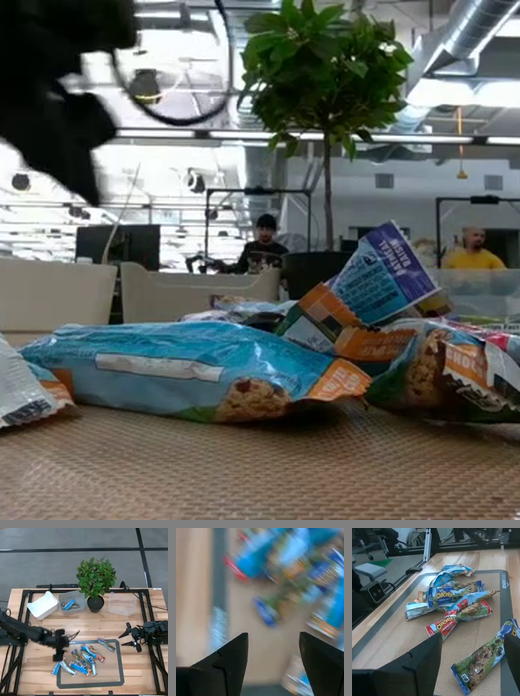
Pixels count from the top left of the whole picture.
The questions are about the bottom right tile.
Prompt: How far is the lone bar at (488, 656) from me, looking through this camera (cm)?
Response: 19.5

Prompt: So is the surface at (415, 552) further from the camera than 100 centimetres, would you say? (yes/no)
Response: No

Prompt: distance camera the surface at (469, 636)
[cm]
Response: 26.4

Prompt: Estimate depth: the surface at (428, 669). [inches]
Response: 3.0

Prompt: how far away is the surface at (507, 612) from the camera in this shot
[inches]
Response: 11.4

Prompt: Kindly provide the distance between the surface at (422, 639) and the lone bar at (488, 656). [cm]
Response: 13.1

